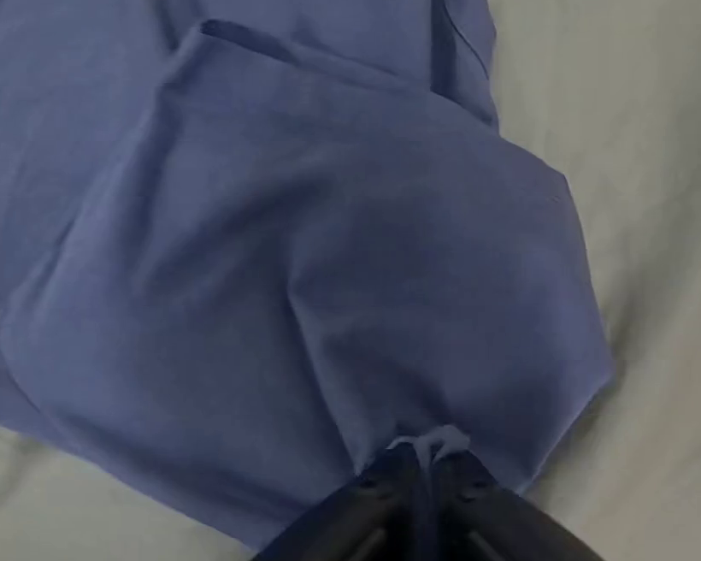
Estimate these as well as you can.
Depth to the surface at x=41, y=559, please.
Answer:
about 0.160 m
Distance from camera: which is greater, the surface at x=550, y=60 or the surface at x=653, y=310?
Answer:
the surface at x=550, y=60
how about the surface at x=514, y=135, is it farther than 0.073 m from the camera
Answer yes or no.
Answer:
yes
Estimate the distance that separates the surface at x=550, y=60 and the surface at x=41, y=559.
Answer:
about 0.283 m
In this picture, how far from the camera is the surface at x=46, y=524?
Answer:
about 0.162 m
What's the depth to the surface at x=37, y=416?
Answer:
about 0.163 m
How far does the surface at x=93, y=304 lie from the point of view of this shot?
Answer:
about 0.159 m
